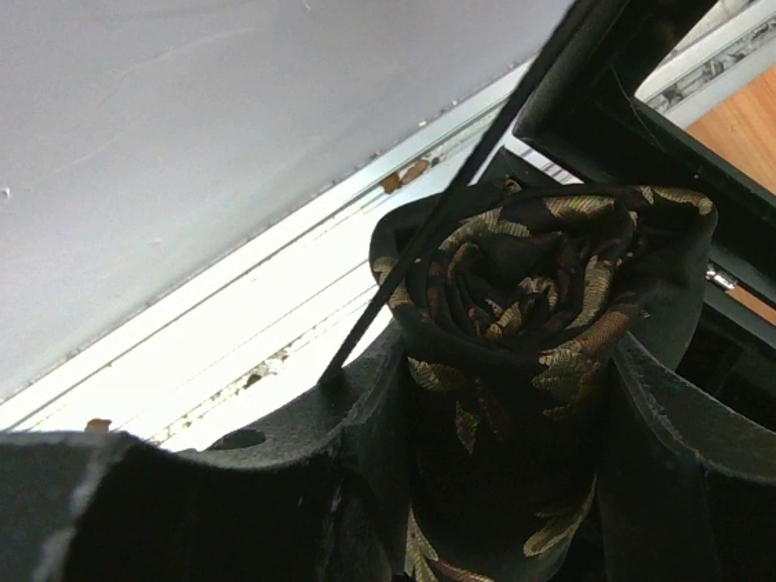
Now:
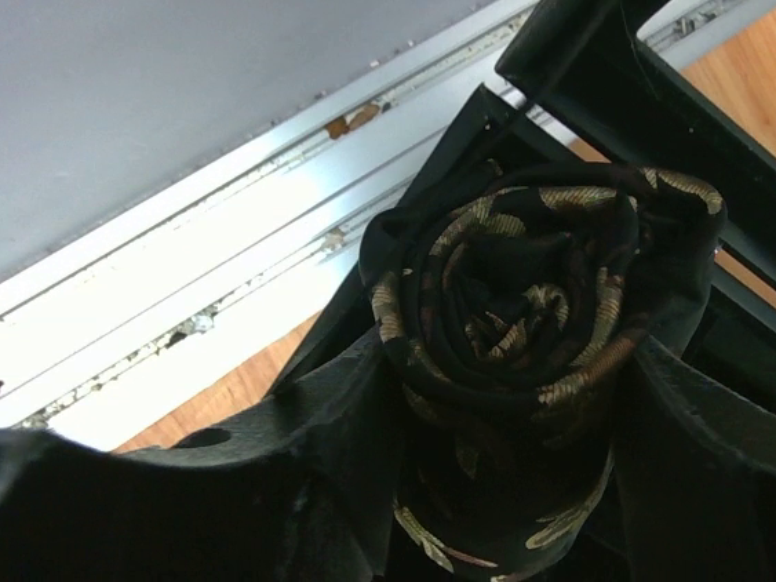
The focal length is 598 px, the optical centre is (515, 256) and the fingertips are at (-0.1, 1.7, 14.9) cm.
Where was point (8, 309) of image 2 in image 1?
[116, 356]
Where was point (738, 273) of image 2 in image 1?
[760, 310]
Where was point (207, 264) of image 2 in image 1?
[278, 312]
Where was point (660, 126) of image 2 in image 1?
[668, 173]
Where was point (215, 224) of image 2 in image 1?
[285, 275]
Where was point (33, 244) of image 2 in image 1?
[135, 299]
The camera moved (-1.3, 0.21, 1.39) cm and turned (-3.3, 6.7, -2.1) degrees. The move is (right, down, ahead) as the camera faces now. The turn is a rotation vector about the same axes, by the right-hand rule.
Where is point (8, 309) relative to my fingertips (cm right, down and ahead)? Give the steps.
Match in image 1: (116, 356)
Lens distortion: small
Without the rotation = (116, 356) rotated by (3.3, -6.7, 2.1) degrees = (6, 311)
Parallax in x = 6 − 8 = -2 px, too small to triangulate
Depth ≈ 22.0 cm
Right of the camera ≈ -18.9 cm
Down from the camera ≈ 2.0 cm
From the fingertips = (right, down, depth) − fingertips = (-18.9, 2.0, 22.0) − (-0.1, 1.7, 14.9) = (-18.8, 0.3, 7.1) cm
Would the fingertips close on that exact spot? no
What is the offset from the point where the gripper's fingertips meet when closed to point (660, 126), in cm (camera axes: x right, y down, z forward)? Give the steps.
Match in image 1: (668, 173)
Lens distortion: small
Without the rotation = (668, 173) rotated by (3.3, -6.7, 2.1) degrees = (600, 144)
Parallax in x = 600 − 660 = -60 px
Pixels from centre = 600 − 515 = 85 px
Depth = (focal length × move right − pixels from centre × move ahead) ÷ parallax = (598 × (-1.3) − 85 × 1.39) ÷ (-60) = (-777.4 − 118.15) ÷ (-60) = -895.55 ÷ (-60) = 14.9 cm
Right of the camera = (x − centre x) × depth ÷ focal length = (660 − 515) × 14.9 ÷ 598 = 3.6 cm
Down from the camera = (y − centre y) × depth ÷ focal length = (126 − 256) × 14.9 ÷ 598 = -3.2 cm
From the fingertips = (right, down, depth) − fingertips = (3.6, -3.2, 14.9) − (-0.1, 1.7, 14.9) = (3.7, -4.9, 0.0) cm
Would the fingertips close on that exact spot? no
